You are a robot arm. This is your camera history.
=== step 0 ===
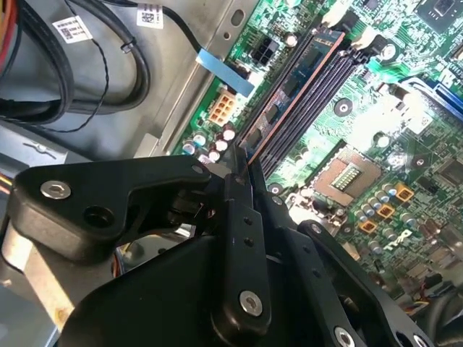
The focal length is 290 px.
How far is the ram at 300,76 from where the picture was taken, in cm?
16.4
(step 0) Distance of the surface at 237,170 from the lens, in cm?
13.6
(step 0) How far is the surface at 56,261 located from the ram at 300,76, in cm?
14.9
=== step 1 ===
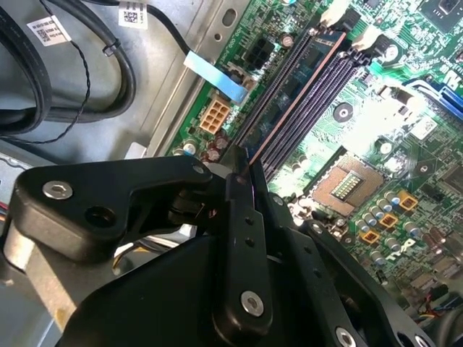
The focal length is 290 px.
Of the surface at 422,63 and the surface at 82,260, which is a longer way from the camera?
surface at 422,63
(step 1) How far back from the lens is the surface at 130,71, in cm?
16.4
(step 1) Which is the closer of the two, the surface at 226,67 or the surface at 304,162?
surface at 226,67
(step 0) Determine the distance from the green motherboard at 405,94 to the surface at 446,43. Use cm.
3.3
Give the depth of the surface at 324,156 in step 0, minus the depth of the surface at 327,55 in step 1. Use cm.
5.1
